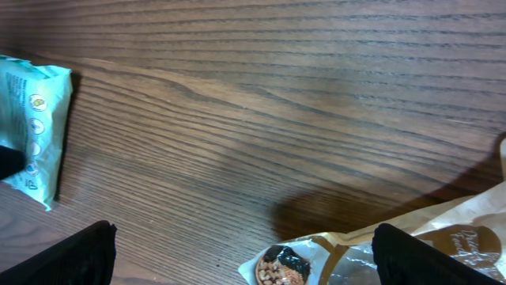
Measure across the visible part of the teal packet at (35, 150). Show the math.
True size ~ 11.2 cm
Edge pixels: (35, 66), (35, 199)
Size in the image = 199 - 66 = 133 px
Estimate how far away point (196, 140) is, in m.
0.186
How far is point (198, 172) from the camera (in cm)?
18.9
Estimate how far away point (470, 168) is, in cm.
14.1
